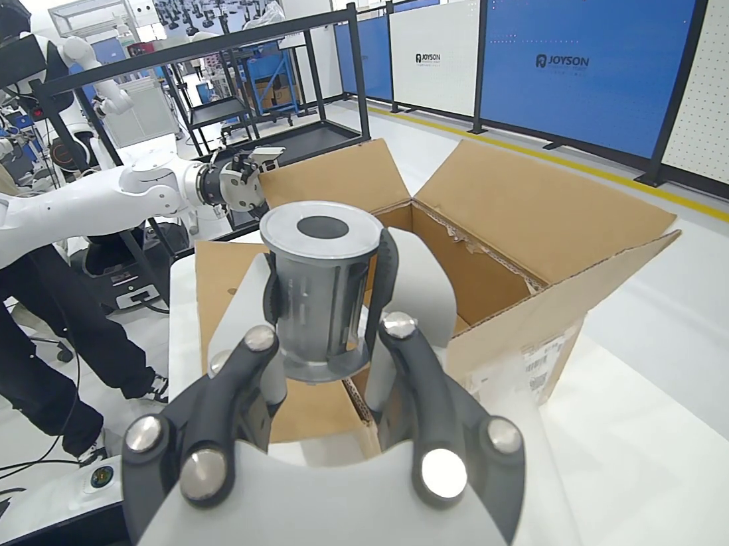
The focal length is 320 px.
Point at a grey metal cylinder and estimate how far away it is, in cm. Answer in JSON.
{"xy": [323, 245], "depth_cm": 10.9}
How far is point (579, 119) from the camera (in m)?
1.910
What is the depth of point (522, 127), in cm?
230.0
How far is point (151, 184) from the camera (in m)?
0.499
